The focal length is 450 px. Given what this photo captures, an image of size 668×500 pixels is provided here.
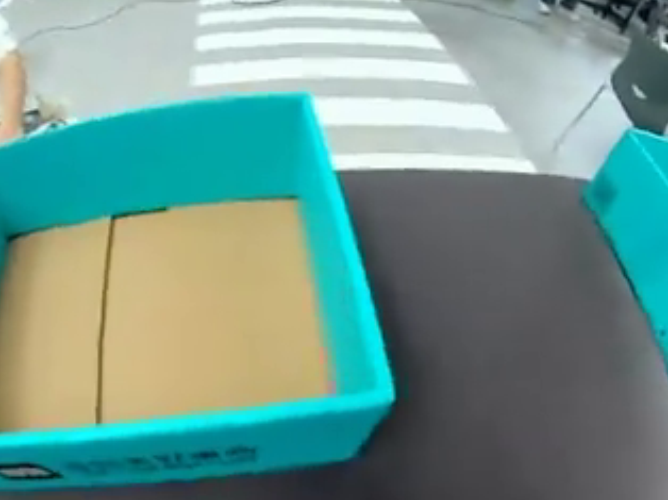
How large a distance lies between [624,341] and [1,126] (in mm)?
1317

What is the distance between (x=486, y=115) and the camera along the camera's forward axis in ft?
7.03

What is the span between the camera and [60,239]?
44.2cm

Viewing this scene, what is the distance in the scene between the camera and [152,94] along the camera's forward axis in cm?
200.8

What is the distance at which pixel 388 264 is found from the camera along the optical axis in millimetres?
468

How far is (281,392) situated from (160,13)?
321.0 centimetres

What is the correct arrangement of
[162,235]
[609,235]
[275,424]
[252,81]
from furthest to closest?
1. [252,81]
2. [609,235]
3. [162,235]
4. [275,424]

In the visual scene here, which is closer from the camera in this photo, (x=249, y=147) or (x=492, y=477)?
(x=492, y=477)

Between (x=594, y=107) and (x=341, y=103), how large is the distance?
1.74 metres

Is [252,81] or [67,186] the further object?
[252,81]

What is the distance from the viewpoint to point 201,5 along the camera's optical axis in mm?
2816

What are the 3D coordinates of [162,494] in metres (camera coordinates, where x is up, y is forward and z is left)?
(-0.190, 0.303, 0.140)

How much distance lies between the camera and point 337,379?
355 mm

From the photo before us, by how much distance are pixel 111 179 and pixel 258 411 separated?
0.32 meters

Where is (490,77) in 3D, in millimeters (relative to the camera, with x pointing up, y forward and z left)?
(1072, 2452, -906)

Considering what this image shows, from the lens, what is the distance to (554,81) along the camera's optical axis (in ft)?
8.62

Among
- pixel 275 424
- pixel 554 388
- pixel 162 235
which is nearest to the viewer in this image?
pixel 275 424

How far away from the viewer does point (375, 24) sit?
8.994ft

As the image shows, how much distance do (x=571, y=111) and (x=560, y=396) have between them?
2555 mm

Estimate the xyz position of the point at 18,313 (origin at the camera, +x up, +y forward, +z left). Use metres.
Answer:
(-0.046, 0.382, 0.327)

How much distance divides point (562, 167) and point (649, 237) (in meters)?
1.73

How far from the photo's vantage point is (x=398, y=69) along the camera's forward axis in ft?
7.66

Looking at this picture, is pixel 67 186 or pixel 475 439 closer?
pixel 475 439
